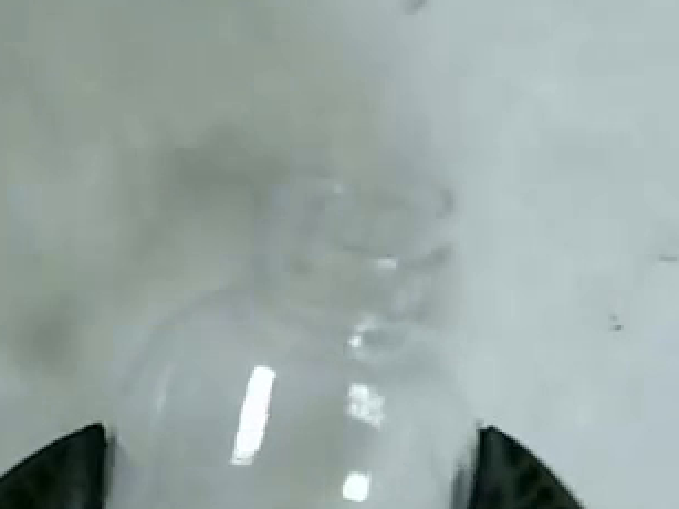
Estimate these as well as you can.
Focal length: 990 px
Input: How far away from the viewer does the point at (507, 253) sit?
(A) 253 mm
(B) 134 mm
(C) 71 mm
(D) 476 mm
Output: B
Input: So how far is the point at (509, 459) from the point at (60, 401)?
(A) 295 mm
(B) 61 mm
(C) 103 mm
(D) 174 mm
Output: B
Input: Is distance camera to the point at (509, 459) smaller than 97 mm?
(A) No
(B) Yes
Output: A
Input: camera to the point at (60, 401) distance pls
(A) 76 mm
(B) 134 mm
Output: B
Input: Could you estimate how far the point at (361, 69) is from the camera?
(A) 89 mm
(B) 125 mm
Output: B
